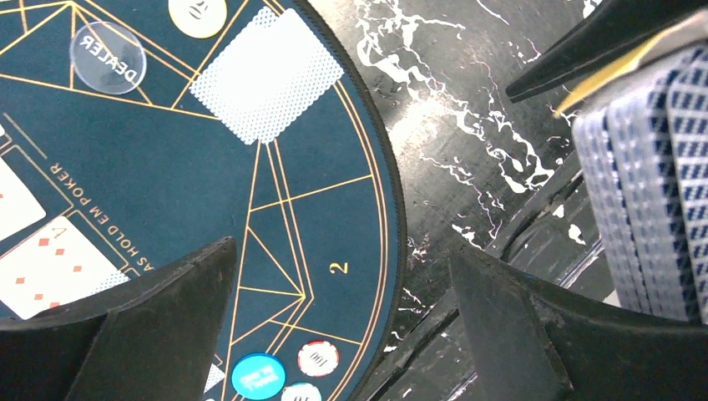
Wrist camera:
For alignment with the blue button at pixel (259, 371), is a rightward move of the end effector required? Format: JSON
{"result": false}
